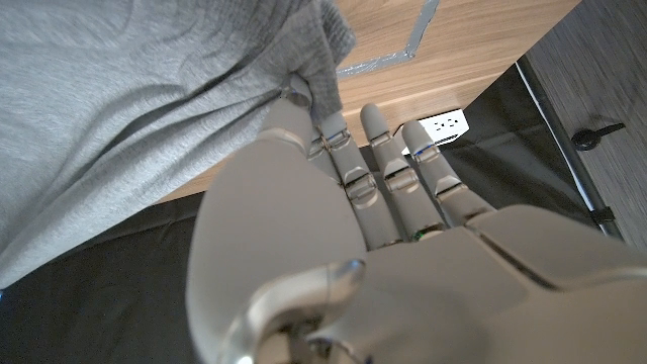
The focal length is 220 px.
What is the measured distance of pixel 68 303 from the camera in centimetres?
48.2

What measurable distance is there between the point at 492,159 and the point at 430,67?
0.34m

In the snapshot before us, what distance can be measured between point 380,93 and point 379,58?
0.259 feet

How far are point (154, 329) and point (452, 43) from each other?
699 millimetres

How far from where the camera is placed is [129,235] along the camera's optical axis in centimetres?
51.2

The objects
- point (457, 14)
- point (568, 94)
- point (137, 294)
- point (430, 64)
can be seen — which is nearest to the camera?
point (457, 14)

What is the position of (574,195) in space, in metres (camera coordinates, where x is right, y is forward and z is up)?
(0.571, 0.511, -0.006)

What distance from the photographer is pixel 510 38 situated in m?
0.31

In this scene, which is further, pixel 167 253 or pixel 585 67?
pixel 585 67

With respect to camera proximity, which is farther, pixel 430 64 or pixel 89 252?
pixel 89 252

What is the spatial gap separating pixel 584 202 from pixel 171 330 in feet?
3.08

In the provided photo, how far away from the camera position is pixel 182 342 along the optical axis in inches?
18.04

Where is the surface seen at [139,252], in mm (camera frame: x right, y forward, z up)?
(-416, 502, -122)

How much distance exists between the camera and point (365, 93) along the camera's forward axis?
13.23 inches

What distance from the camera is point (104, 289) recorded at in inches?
19.16

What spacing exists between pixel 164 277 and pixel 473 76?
70.2 centimetres

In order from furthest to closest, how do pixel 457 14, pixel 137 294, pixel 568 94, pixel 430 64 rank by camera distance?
1. pixel 568 94
2. pixel 137 294
3. pixel 430 64
4. pixel 457 14

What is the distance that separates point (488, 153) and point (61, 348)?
101.3 cm

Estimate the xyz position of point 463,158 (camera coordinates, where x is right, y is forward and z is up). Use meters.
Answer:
(0.333, 0.536, 0.076)

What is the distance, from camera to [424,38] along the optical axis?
0.859 ft

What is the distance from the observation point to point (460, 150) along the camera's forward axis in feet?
1.77

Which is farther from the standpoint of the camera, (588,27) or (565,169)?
(588,27)

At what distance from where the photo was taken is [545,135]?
52.0cm
